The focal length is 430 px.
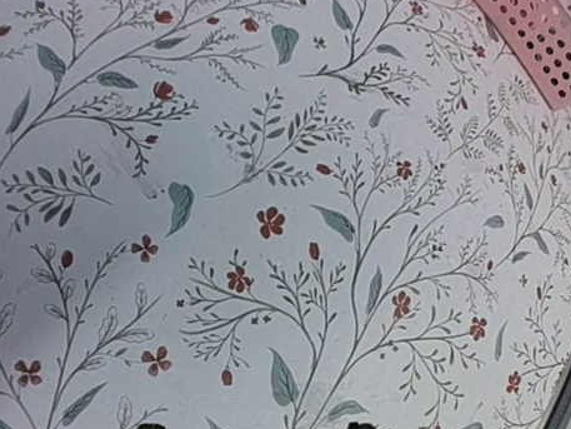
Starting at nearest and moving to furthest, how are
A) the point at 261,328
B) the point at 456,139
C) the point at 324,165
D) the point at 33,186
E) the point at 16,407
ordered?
the point at 16,407 < the point at 33,186 < the point at 261,328 < the point at 324,165 < the point at 456,139

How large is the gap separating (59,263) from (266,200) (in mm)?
113

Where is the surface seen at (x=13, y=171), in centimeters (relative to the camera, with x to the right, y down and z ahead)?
(-13.3, -2.2, 17.9)

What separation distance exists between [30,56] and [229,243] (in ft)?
0.50

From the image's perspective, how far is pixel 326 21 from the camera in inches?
11.12

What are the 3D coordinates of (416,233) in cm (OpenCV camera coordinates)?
(8.5, 1.2, 26.7)

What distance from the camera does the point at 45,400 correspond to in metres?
0.16

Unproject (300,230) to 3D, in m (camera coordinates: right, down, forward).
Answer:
(0.008, 0.009, 0.234)

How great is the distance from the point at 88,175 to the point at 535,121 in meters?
0.39

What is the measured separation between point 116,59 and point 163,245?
4.27 inches

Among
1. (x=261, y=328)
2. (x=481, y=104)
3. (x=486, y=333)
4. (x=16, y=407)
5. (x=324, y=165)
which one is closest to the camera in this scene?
(x=16, y=407)

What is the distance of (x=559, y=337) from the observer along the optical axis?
314mm

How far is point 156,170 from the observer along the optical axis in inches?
8.26

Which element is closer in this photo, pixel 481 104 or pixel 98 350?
pixel 98 350

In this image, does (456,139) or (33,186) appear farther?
(456,139)

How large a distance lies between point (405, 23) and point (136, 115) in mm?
232

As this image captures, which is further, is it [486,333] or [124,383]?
[486,333]

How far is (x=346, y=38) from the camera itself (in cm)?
28.6

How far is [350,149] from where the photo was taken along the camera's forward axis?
262 millimetres

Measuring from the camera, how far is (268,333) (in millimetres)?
213

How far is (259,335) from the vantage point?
211 millimetres

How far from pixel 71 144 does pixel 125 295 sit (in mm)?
81

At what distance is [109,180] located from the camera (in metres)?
0.20
